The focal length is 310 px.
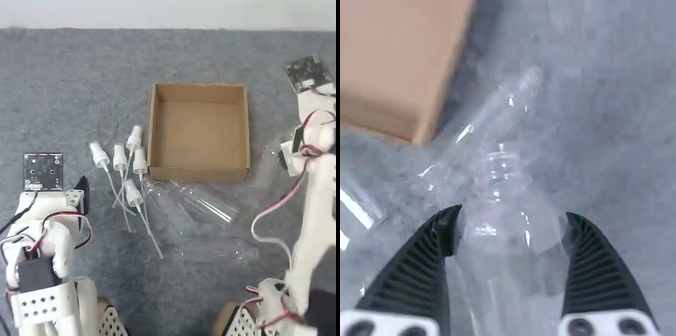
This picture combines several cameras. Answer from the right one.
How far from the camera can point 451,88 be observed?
0.243m

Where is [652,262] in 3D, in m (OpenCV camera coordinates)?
(0.122, 0.080, 0.262)

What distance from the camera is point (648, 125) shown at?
0.258 metres

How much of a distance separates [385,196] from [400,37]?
0.397 ft

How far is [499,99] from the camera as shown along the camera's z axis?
24.6 cm

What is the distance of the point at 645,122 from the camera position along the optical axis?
0.844ft

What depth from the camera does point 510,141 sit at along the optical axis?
24.7 cm

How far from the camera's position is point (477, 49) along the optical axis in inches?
9.60

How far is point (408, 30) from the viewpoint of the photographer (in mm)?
245

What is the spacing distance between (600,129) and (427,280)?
0.652ft

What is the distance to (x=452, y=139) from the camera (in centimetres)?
24.4

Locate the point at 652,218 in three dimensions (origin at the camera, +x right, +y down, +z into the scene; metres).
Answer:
(0.121, 0.043, 0.260)

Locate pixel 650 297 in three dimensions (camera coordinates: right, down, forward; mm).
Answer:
(121, 110, 263)

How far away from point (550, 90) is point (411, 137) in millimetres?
115

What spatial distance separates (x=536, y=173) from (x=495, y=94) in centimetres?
7.0

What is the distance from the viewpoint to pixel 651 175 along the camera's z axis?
10.19 inches

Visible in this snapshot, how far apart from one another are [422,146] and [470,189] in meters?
0.048

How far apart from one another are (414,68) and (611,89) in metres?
0.156
